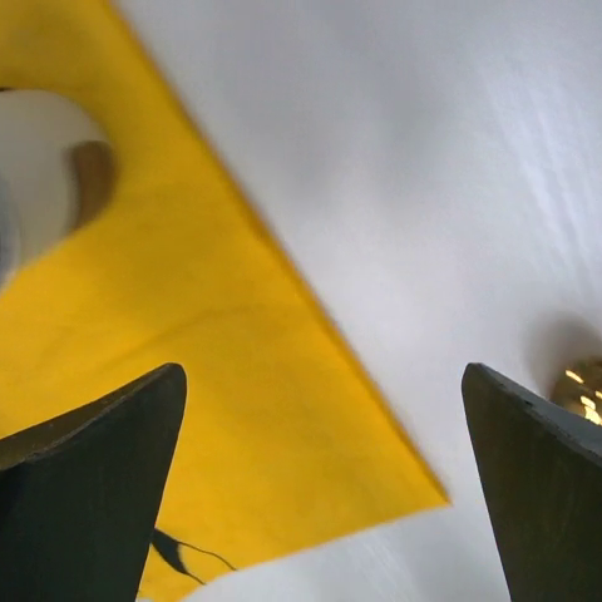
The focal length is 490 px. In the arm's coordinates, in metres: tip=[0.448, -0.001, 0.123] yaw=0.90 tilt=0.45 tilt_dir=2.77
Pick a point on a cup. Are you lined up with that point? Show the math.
Cup: at (24, 172)
Where the gripper would land: (356, 255)
Error right in the picture ≈ -0.112 m
Error up in the picture ≈ 0.051 m
Picture right, in the arm's axes = (cos(yaw), sin(yaw)) = (cos(0.90), sin(0.90)) = (0.622, 0.783)
Picture up, in the arm's axes = (-sin(yaw), cos(yaw)) = (-0.783, 0.622)
Move = error right × picture right + error up × picture up = -0.112 × (0.622, 0.783) + 0.051 × (-0.783, 0.622) = (-0.110, -0.056) m
Goal = tip + move = (0.448, -0.001) + (-0.110, -0.056) = (0.338, -0.057) m
Distance to move = √((-0.110)² + (-0.056)²) = 0.123 m
Lined up (within 0.02 m)? 0.123 ≥ 0.02, so no
